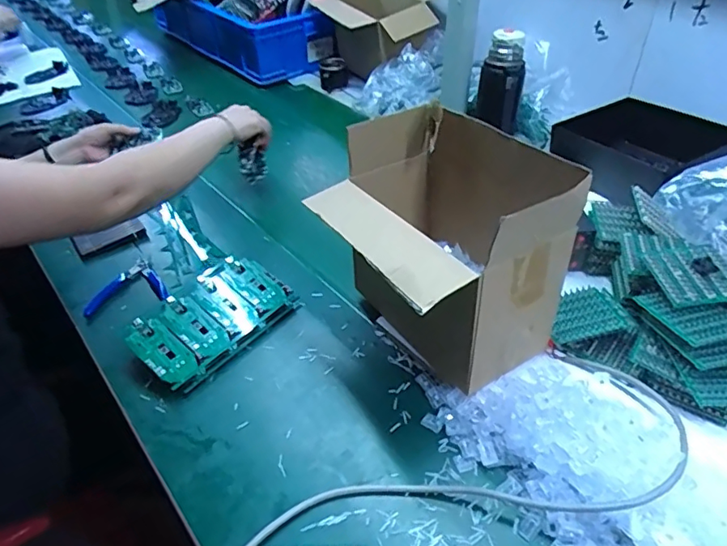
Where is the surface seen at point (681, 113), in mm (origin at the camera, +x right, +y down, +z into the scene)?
(563, -283, 950)

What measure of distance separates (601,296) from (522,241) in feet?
0.77

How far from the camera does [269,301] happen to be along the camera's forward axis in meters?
0.68

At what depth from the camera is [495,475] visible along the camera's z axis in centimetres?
52.3

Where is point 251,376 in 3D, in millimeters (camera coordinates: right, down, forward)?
(-129, 119, 616)

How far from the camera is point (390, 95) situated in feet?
3.65

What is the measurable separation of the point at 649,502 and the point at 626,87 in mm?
798

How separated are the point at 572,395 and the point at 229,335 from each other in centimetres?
38.8

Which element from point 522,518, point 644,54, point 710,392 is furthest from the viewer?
point 644,54

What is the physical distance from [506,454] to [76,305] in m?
0.54

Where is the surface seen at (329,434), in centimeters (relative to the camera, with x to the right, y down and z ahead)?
(-3.5, 17.0, 56.6)

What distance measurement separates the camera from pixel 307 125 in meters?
1.14

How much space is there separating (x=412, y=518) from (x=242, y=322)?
0.30 metres

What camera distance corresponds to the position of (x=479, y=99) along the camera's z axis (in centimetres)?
97.1

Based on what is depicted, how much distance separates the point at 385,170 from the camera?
638 millimetres

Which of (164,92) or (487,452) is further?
(164,92)

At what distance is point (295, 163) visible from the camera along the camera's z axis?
1.04 m

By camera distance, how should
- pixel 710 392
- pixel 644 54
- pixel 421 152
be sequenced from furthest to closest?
1. pixel 644 54
2. pixel 421 152
3. pixel 710 392

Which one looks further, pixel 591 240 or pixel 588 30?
pixel 588 30

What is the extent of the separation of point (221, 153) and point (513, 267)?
1.702 ft

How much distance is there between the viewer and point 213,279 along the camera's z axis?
68.4cm

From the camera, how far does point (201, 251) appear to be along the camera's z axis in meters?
0.81

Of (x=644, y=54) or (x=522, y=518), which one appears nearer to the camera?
(x=522, y=518)
